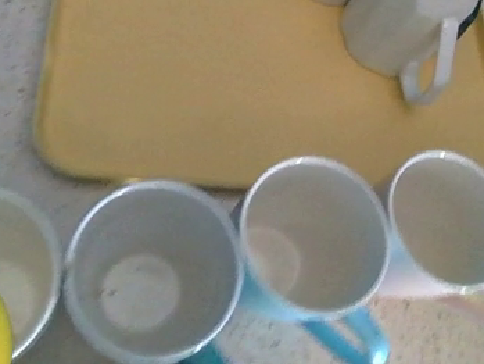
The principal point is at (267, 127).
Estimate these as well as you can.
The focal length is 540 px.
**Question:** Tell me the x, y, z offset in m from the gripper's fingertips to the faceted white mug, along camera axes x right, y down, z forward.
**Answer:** 0.103, -0.122, 0.292

